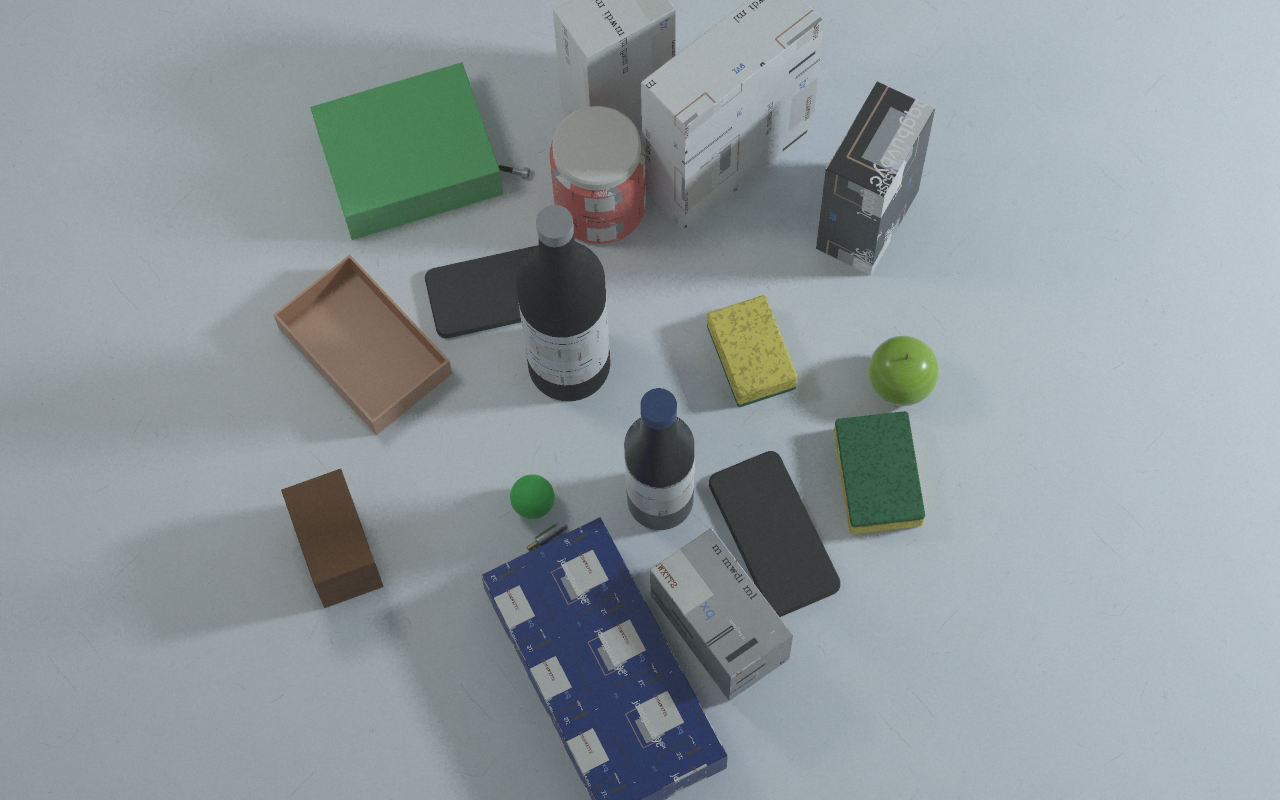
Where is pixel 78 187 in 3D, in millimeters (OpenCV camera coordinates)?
(-533, -202, 2383)

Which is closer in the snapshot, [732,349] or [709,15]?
[732,349]

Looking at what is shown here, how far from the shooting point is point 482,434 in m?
2.286

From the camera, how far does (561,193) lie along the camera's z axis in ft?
7.489

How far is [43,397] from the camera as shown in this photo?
7.563 ft

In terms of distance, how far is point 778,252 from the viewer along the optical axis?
7.706 feet

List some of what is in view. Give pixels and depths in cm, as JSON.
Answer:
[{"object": "phone", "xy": [774, 533], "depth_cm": 223.9}, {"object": "box", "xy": [720, 614], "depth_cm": 214.0}]

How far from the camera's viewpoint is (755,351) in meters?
2.280

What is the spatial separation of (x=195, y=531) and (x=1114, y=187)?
35.90 inches

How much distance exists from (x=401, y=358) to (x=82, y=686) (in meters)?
0.410

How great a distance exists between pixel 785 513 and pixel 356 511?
382mm

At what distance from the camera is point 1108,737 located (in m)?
2.175

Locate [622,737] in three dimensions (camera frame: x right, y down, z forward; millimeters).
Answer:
(-15, 286, 2131)

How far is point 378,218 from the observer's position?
7.664 ft

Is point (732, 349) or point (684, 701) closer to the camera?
point (684, 701)

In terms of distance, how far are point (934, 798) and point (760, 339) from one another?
44.1cm

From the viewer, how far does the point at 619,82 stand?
2.295 m

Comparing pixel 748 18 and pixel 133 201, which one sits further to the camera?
pixel 133 201
